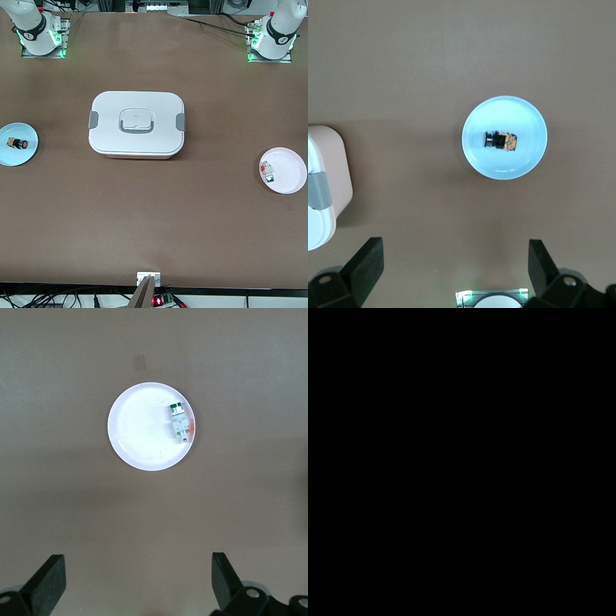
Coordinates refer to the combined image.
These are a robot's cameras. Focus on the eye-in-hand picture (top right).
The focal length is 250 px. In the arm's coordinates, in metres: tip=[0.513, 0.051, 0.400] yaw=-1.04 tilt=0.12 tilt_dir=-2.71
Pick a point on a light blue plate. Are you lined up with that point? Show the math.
Light blue plate: at (530, 154)
Where the gripper would land: (469, 139)
Gap right in the image ≈ 0.137 m
Gap up in the image ≈ -0.036 m
Image right, in the arm's axes = (cos(yaw), sin(yaw)) = (cos(-1.04), sin(-1.04)) = (0.506, -0.862)
Image up, in the arm's axes = (-sin(yaw), cos(yaw)) = (0.862, 0.506)
Move = gap right × image right + gap up × image up = 0.137 × (0.506, -0.862) + (-0.036) × (0.862, 0.506) = (0.038, -0.136) m
Goal = tip + move = (0.513, 0.051) + (0.038, -0.136) = (0.551, -0.085) m
Distance to move = √(0.038² + (-0.136)²) = 0.141 m
Lined up (within 0.02 m)? 0.141 ≥ 0.02, so no
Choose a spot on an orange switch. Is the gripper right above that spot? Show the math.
Orange switch: at (500, 140)
Where the gripper would land: (469, 139)
Gap right in the image ≈ 0.065 m
Gap up in the image ≈ 0.001 m
Image right, in the arm's axes = (cos(yaw), sin(yaw)) = (cos(-1.04), sin(-1.04)) = (0.506, -0.862)
Image up, in the arm's axes = (-sin(yaw), cos(yaw)) = (0.862, 0.506)
Move = gap right × image right + gap up × image up = 0.065 × (0.506, -0.862) + 0.001 × (0.862, 0.506) = (0.034, -0.056) m
Goal = tip + move = (0.513, 0.051) + (0.034, -0.056) = (0.547, -0.005) m
Distance to move = √(0.034² + (-0.056)²) = 0.066 m
Lined up (within 0.02 m)? 0.066 ≥ 0.02, so no
